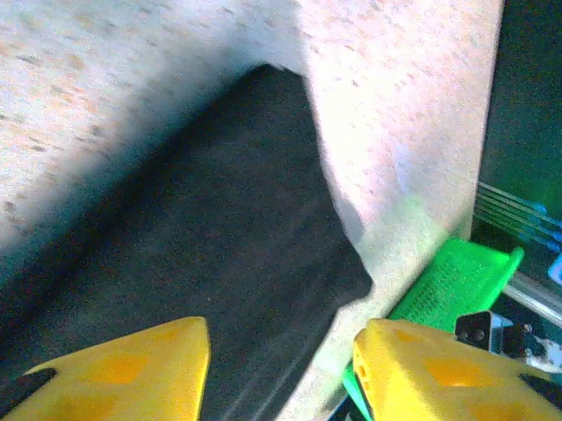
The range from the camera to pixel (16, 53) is 9.5 centimetres.
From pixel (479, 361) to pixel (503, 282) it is 52.6 centimetres.
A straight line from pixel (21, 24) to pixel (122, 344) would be 9.0 centimetres long.
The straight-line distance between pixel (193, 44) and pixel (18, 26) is 5.3 centimetres.
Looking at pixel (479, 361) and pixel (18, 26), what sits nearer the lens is pixel (479, 361).
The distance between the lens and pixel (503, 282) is 49.9 centimetres.
